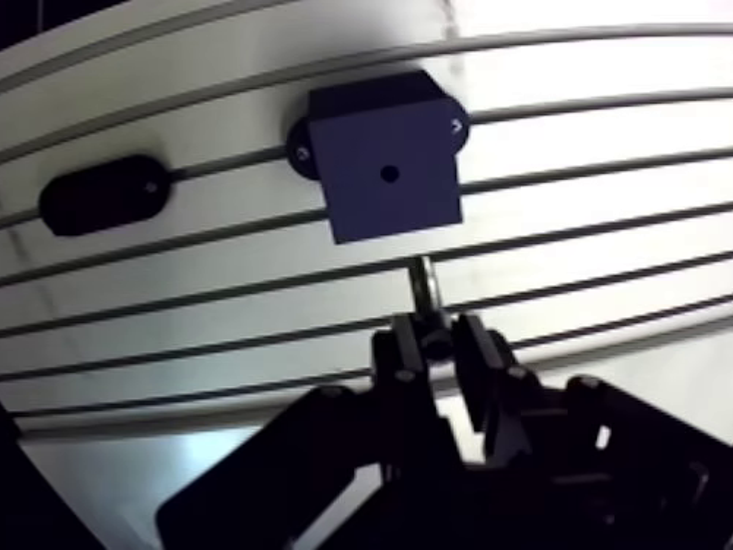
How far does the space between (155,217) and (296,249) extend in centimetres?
10.4

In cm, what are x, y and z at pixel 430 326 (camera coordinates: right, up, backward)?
(2.0, -1.6, -17.2)

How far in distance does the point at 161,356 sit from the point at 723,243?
497 millimetres

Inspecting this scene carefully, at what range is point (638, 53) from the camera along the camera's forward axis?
0.33 metres

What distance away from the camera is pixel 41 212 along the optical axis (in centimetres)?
35.1

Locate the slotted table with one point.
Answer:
(625, 145)

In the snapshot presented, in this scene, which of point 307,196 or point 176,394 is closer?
point 307,196

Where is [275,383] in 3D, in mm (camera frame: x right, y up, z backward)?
(-77, -93, -471)

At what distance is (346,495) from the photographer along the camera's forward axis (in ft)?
1.76

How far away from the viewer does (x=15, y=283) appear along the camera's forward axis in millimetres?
398

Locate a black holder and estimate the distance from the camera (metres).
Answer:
(100,198), 0.349 metres

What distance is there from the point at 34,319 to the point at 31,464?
20.3 centimetres

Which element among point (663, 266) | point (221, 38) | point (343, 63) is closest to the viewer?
point (221, 38)

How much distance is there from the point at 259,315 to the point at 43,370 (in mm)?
225

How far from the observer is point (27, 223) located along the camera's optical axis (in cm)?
37.0

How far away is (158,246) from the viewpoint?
396mm

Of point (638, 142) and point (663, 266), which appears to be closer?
point (638, 142)

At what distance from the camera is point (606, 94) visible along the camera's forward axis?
34.8cm

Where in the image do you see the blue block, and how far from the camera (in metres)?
[385,158], 0.293 metres

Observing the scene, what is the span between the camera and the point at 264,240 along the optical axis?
1.294ft
